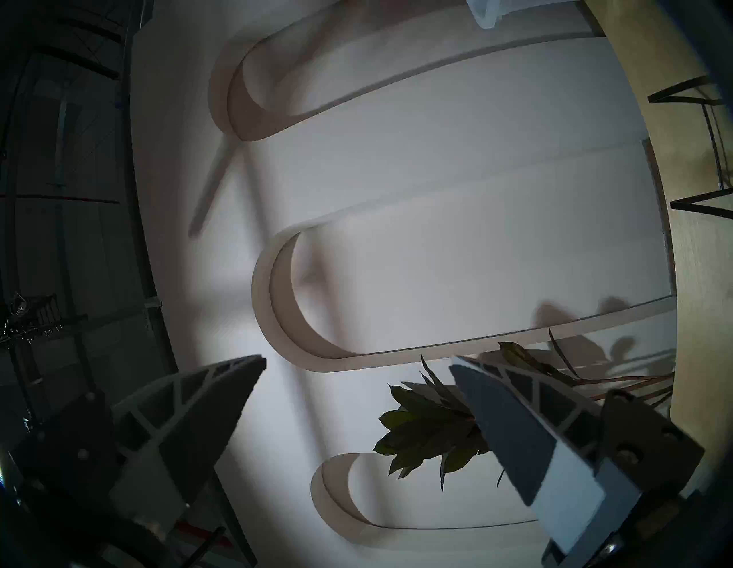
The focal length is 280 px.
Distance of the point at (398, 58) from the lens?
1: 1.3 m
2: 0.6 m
1
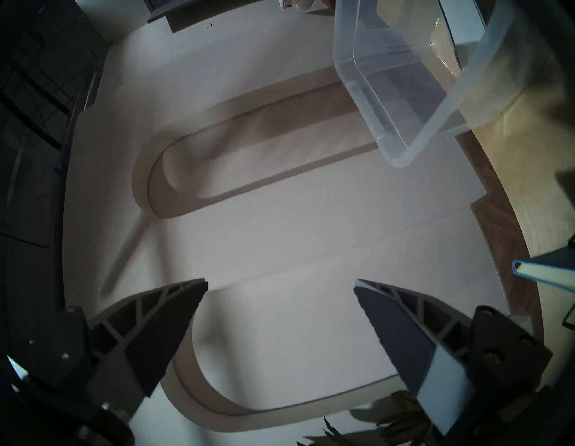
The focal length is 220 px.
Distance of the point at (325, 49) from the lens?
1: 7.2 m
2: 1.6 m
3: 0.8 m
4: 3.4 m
2
